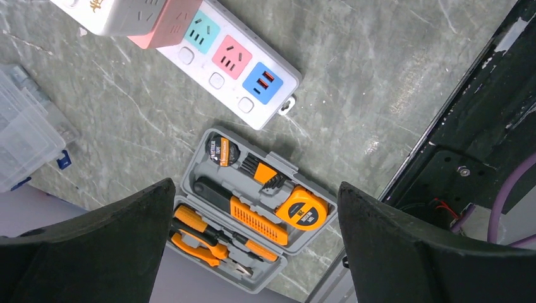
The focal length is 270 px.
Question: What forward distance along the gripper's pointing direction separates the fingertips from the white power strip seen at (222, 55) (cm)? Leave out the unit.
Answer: 18.0

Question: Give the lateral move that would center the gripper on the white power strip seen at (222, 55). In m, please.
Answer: left 0.043

